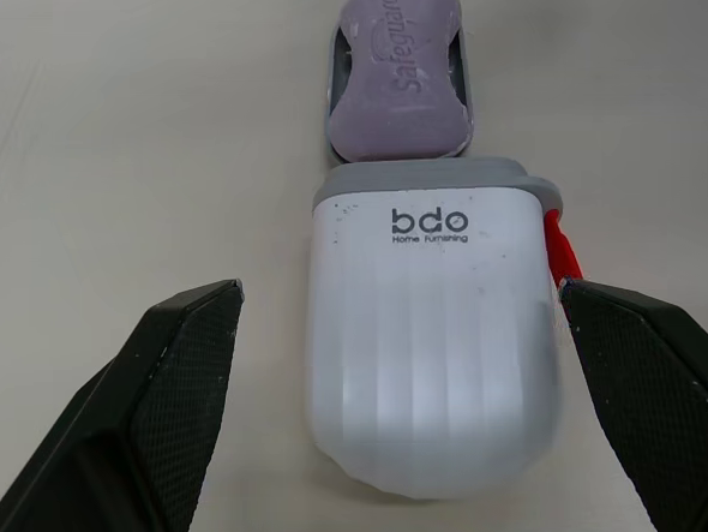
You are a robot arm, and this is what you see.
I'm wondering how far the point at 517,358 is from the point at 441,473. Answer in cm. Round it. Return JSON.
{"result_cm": 3}
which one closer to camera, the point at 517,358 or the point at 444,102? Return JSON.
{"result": "point at 517,358"}
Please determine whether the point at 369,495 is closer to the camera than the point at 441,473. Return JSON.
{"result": false}
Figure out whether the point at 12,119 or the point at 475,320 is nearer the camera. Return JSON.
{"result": "point at 475,320"}
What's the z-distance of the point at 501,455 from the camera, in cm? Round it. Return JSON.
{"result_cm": 9}
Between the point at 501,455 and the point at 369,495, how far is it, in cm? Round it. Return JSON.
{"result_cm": 4}
